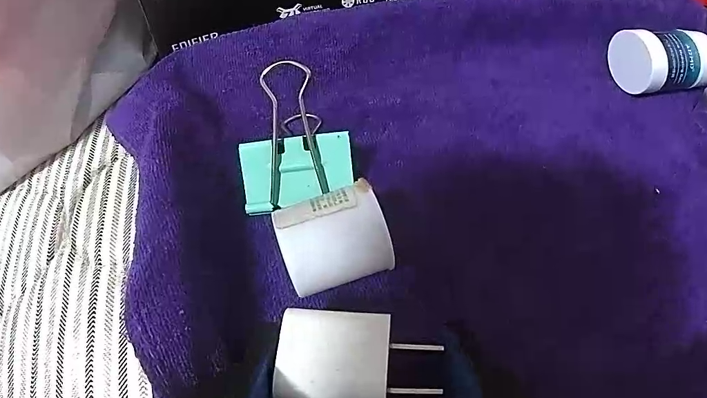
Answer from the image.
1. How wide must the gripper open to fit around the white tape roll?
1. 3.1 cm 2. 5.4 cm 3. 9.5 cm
1
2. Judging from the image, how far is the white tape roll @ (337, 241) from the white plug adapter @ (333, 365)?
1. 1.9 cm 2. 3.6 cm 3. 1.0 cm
2
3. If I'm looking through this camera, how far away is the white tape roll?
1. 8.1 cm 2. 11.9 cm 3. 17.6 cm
2
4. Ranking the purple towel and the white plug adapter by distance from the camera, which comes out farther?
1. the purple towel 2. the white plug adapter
1
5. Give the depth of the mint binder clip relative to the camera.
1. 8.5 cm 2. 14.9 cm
2
